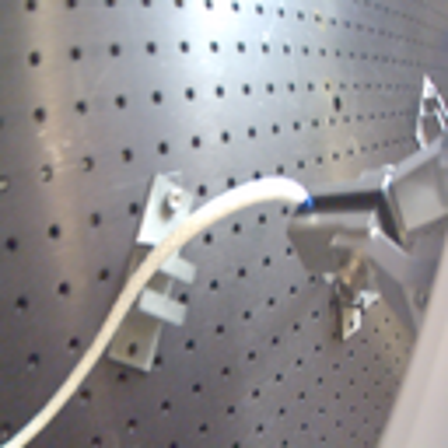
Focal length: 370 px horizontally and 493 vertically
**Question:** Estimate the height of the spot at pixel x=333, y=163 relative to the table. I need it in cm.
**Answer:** Relative to the table, the height of the spot at pixel x=333, y=163 is 0.0cm.

